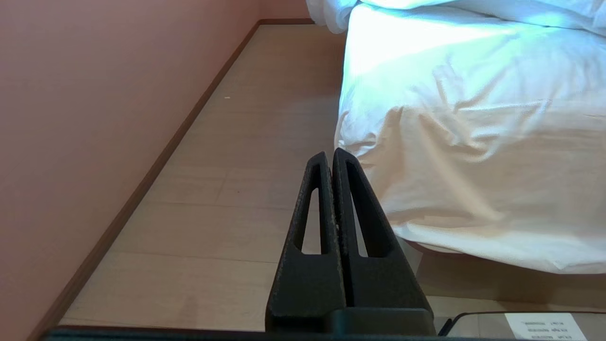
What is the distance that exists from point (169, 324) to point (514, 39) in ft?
2.98

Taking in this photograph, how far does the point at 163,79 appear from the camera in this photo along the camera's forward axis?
45.78 inches

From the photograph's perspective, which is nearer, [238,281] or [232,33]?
[238,281]

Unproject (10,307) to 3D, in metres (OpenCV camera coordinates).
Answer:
(-0.627, 0.277, 0.635)

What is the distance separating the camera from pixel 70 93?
29.92 inches

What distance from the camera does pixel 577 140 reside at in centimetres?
40.6

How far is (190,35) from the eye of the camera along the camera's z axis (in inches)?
53.48

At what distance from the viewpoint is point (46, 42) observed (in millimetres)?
693

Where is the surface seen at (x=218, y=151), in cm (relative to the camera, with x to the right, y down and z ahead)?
(-36.4, -9.0, 122.3)

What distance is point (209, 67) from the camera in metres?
1.57

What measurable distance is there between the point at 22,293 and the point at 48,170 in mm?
271

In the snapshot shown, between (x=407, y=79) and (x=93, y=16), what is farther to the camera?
(x=93, y=16)

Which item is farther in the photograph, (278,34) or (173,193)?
(278,34)

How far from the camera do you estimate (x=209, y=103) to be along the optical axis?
151.4 centimetres

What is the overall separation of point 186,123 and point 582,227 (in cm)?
132.1

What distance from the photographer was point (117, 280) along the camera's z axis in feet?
2.69

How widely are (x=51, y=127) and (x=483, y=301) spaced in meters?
1.11

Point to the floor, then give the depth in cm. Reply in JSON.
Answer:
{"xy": [227, 189], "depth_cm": 106.5}
